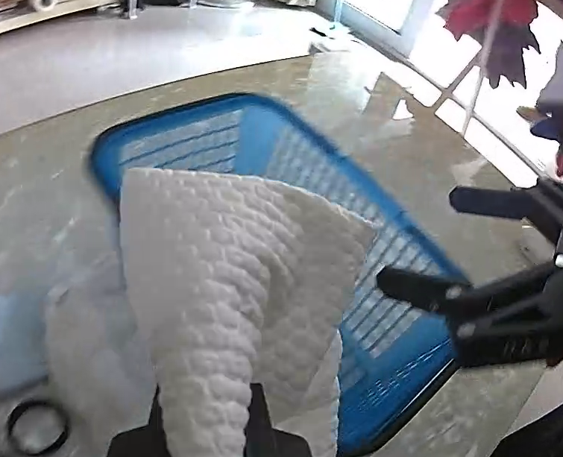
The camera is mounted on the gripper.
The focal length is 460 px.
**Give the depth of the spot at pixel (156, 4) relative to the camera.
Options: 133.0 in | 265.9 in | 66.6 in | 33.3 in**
66.6 in

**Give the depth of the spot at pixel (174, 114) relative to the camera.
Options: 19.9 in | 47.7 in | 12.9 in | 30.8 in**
12.9 in

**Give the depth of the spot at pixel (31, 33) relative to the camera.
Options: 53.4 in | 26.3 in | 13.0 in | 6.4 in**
53.4 in

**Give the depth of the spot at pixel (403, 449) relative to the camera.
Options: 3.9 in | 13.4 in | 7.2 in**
13.4 in

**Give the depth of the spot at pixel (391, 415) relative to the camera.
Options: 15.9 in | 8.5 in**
8.5 in

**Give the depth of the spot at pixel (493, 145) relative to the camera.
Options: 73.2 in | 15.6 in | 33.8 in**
73.2 in

